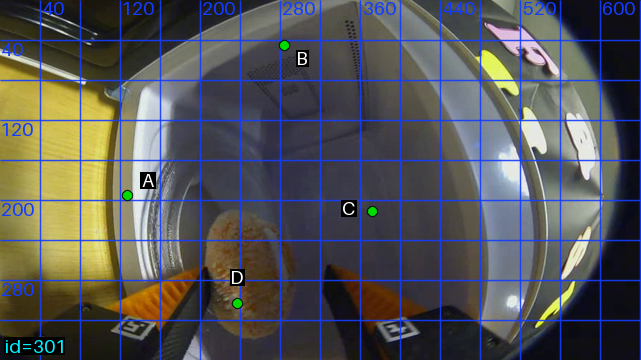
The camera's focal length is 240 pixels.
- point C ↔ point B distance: 286 mm
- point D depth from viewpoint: 110 mm
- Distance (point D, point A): 106 mm
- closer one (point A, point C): point A
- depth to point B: 139 mm
